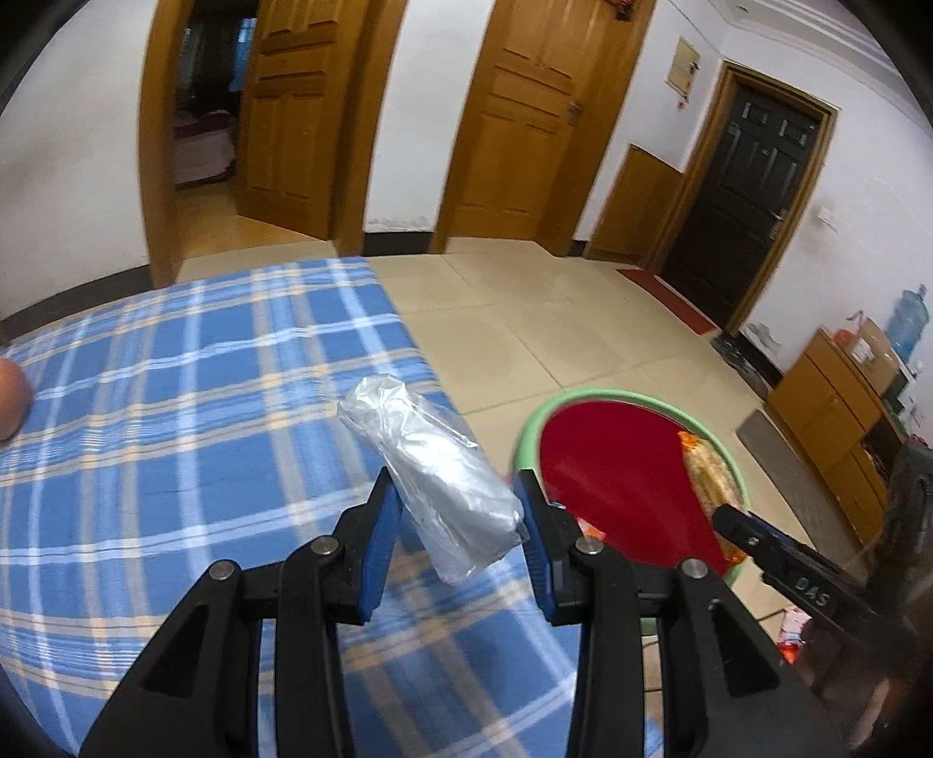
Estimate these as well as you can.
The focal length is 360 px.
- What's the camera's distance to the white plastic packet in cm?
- 9.8 cm
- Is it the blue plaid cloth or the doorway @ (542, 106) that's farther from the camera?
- The doorway
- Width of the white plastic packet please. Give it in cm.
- 2.8 cm
